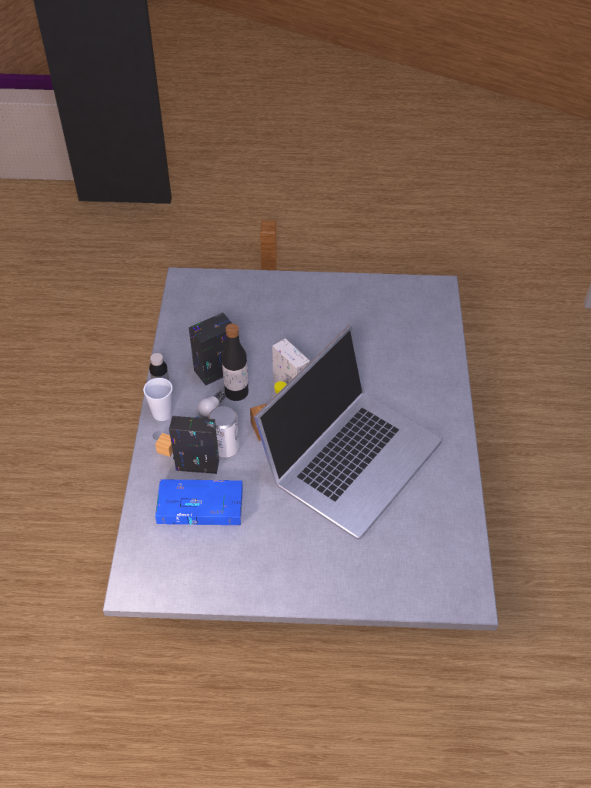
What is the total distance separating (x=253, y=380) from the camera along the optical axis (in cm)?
224.9

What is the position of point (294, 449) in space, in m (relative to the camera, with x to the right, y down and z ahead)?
(-0.003, 0.129, 2.042)

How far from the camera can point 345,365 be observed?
210.1 centimetres

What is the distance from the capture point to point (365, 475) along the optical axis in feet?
6.727

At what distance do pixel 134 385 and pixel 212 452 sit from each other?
127.8 cm

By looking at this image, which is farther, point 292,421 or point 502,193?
point 502,193

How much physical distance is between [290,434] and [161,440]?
313mm

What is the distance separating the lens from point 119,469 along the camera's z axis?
2.965 m

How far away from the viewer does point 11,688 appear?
248.5 cm

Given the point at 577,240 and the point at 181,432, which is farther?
the point at 577,240

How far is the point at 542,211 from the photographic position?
3.857m

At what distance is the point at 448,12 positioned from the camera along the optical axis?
4303 mm

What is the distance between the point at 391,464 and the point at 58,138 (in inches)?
97.76

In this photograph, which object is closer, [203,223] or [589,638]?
[589,638]

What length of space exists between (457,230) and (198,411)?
2.004 m

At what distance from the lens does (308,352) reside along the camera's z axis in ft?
7.584

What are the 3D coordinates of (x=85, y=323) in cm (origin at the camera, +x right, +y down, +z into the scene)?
(-81.3, -27.2, 340.1)

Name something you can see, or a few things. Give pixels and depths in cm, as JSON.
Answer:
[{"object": "cup", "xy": [159, 398], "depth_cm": 217.0}, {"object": "can", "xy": [226, 430], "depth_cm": 200.9}]
